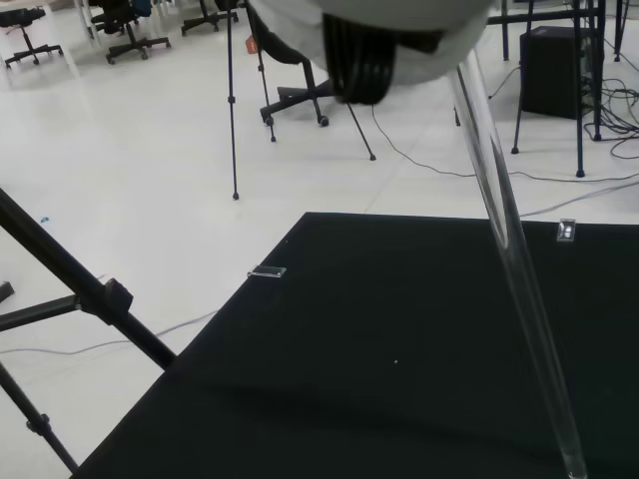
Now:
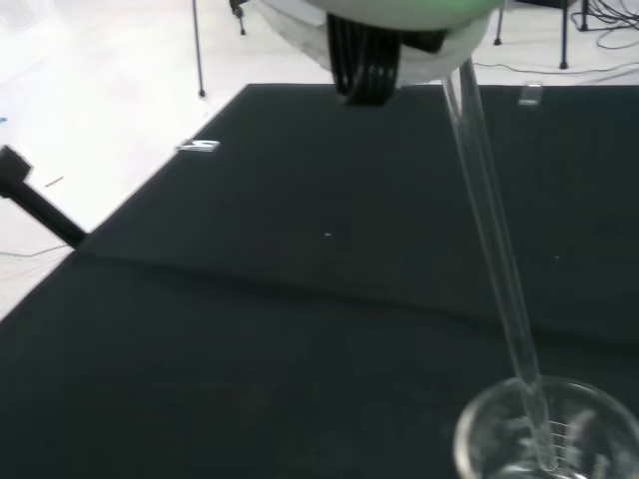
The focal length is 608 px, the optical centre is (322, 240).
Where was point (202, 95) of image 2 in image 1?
[236, 198]
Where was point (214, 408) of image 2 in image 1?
out of view
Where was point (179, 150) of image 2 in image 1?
[250, 275]
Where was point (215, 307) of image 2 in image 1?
[298, 430]
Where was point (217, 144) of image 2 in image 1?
[283, 270]
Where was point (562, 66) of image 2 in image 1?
[579, 174]
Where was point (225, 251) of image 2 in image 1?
[302, 376]
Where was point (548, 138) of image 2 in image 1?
[586, 274]
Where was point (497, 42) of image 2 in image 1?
[515, 151]
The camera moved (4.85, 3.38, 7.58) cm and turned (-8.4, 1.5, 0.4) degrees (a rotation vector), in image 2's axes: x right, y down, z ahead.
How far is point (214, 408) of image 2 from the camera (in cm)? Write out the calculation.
Same point in image 1: out of view, so can't triangulate
Depth ≈ 38.8 cm
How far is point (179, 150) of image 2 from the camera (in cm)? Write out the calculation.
Same point in image 1: (250, 275)
Lens distortion: small
With the camera's turn undone = (250, 275) rotated by (8.4, -1.5, -0.4) degrees = (234, 186)
Disparity in x = 234 - 179 = 55 px
Pixels from centre = 234 - 322 = -88 px
Depth = (focal length · move right - pixels from centre · move ahead) / disparity = (608 · 4.85 - (-88) · 7.58) / 55 = (2948.8 - (-667.04)) / 55 = 3615.84 / 55 = 65.7 cm
